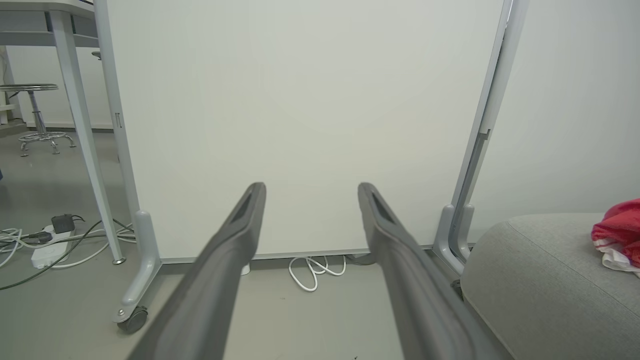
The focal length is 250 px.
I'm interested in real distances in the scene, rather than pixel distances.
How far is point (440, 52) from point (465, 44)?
7.6cm

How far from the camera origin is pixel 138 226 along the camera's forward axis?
0.674 m

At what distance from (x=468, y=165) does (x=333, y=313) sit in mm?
629

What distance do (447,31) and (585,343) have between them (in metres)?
0.702

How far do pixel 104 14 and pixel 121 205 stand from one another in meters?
1.004

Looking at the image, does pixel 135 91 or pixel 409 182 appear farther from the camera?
pixel 409 182

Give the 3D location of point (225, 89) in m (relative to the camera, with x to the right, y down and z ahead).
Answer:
(-0.232, -0.206, 0.600)

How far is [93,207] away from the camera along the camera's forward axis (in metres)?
1.126

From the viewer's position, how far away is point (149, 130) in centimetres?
60.5

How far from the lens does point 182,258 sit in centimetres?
74.4

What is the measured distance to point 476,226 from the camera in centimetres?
90.2

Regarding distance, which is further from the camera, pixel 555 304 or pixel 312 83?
pixel 312 83

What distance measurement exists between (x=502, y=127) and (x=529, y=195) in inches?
12.58

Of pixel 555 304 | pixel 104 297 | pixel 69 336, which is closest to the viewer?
pixel 555 304

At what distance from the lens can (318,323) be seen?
2.152ft

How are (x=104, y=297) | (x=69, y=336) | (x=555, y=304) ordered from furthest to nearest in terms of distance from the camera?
(x=104, y=297), (x=69, y=336), (x=555, y=304)

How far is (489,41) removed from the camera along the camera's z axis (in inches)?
25.86

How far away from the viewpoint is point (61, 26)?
61.2cm

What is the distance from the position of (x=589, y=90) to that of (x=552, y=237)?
2.019 ft

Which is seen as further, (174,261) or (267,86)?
(174,261)

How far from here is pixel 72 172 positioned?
151.6 cm

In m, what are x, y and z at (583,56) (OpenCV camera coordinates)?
(0.798, -0.354, 0.695)

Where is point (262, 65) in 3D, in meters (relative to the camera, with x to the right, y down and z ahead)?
(-0.141, -0.261, 0.594)
